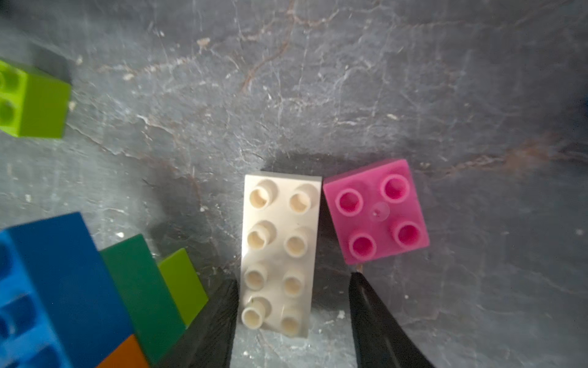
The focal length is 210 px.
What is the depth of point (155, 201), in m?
0.116
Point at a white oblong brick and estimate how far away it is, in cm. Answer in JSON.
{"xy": [279, 252], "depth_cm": 8.5}
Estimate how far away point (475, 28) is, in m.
0.083
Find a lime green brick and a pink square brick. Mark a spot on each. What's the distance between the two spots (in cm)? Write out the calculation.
Lime green brick: at (181, 283), depth ≈ 10.5 cm
Pink square brick: at (377, 211), depth ≈ 7.8 cm
Difference across the image ≈ 9.6 cm
Depth difference = 10.5 − 7.8 = 2.7 cm
Straight-line distance = √(difference across the image² + depth difference²) = √(9.6² + 2.7²) = 10.0 cm
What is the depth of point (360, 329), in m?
0.067
